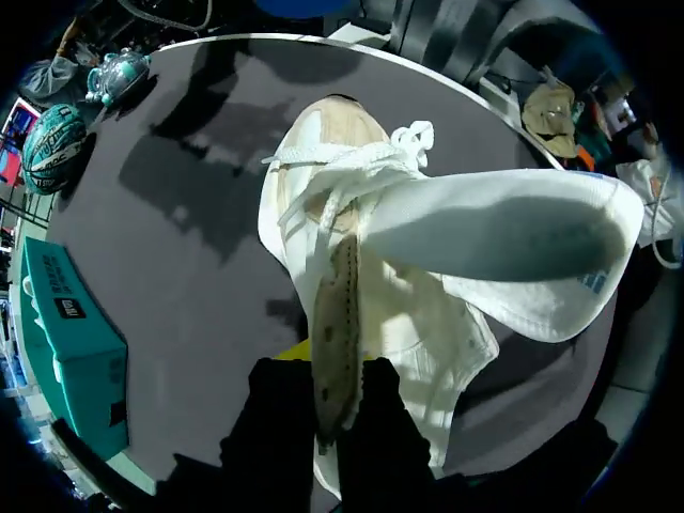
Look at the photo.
Measured from the camera, pixel (145, 196) is 24.2 cm away.
Measured from the camera, pixel (228, 100) is 26.4 cm away.
Measured from the camera, pixel (205, 149) is 25.1 cm away.
Measured from the camera, pixel (183, 398) is 20.6 cm away.
